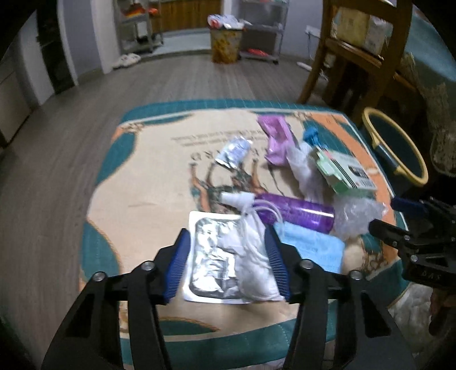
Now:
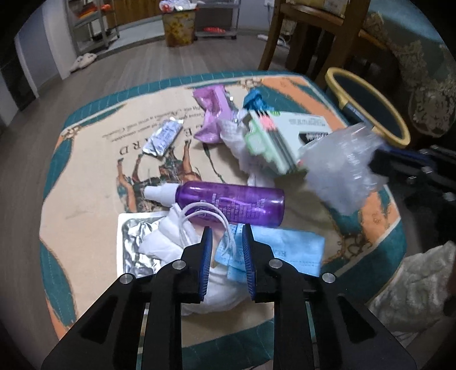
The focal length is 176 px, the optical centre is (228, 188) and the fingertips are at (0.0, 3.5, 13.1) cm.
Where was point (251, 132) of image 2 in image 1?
[321, 160]
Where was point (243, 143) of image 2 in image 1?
[307, 169]
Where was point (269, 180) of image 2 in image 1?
[320, 202]
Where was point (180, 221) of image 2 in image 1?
[256, 225]
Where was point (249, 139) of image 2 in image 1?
[321, 164]
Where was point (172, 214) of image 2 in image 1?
[250, 218]
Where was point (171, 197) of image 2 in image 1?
[248, 205]
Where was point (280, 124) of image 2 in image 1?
[336, 158]
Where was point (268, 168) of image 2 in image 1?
[322, 192]
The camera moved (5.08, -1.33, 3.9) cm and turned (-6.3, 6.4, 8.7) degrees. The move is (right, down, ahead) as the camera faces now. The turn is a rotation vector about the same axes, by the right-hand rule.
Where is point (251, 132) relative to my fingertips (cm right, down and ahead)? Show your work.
In image 1: (321, 160)
Lens distortion: too large to triangulate
Estimated depth ~ 15.0 cm
Right of the camera ~ 2.1 cm
Down from the camera ~ -4.9 cm
From the fingertips = (right, down, depth) - fingertips = (2.1, -4.9, 15.0) - (0.0, 3.5, 13.1) = (2.1, -8.4, 1.9) cm
If I closed now, would that point be between the fingertips? no
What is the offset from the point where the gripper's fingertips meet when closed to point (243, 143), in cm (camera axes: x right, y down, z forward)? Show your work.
In image 1: (307, 169)
Lens distortion: too large to triangulate
Estimated depth ~ 16.3 cm
Right of the camera = (x - centre x) * depth / focal length = (243 - 228) * 16.3 / 176 = 1.4 cm
Down from the camera = (y - centre y) * depth / focal length = (143 - 188) * 16.3 / 176 = -4.2 cm
From the fingertips = (right, down, depth) - fingertips = (1.4, -4.2, 16.3) - (0.0, 3.5, 13.1) = (1.4, -7.7, 3.2) cm
If I closed now, would that point be between the fingertips? no
